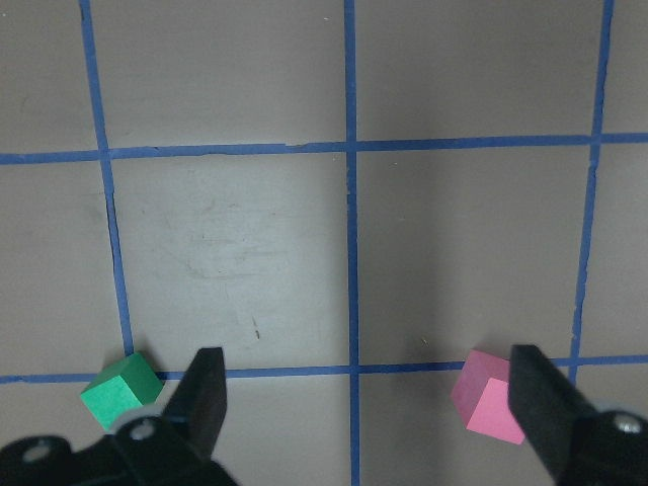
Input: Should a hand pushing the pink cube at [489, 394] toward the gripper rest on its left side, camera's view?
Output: no
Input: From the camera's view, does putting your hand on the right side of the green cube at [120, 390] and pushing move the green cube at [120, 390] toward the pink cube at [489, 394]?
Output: no
